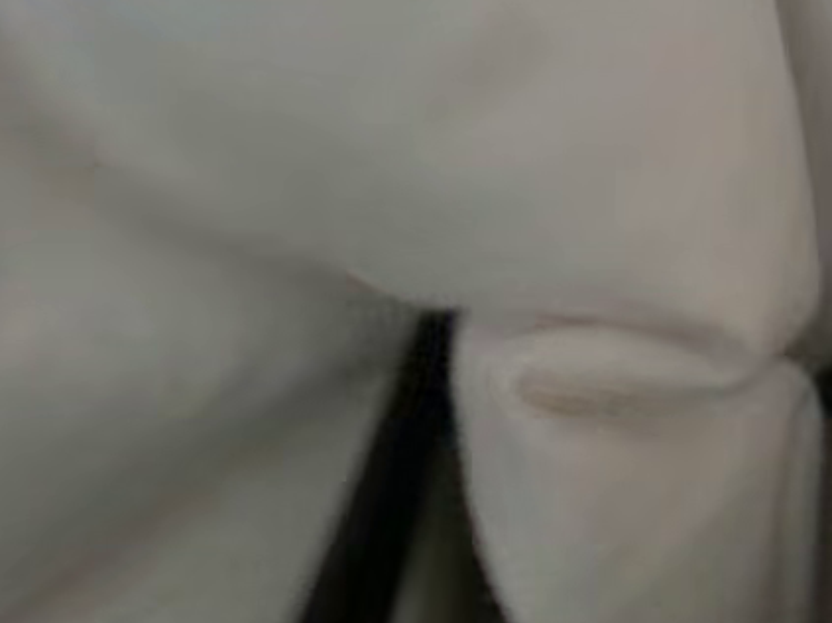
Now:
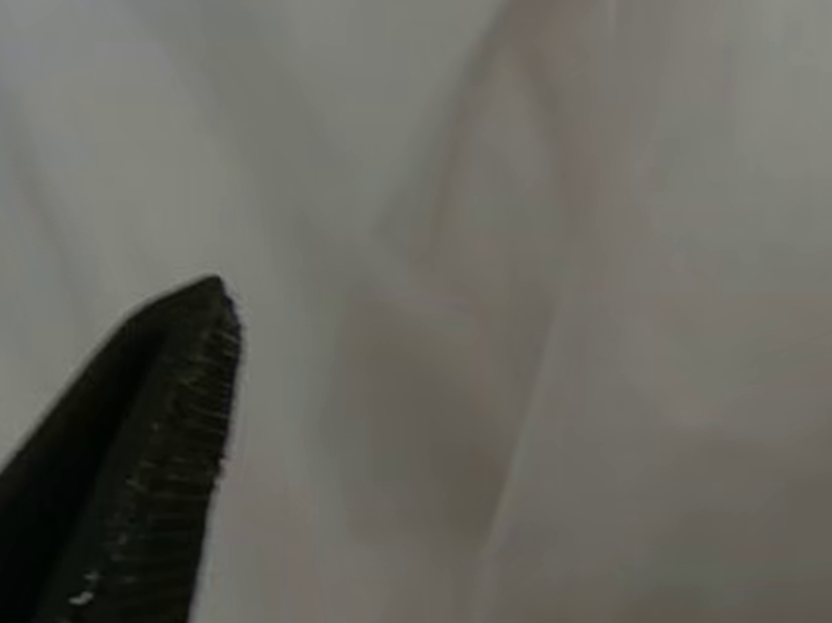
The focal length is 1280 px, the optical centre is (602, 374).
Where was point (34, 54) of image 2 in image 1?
out of view
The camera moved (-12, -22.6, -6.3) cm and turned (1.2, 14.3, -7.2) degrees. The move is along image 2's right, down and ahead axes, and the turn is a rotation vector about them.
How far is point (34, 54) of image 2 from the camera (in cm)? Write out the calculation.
In image 1: out of view, so can't triangulate
Depth ≈ 22.1 cm
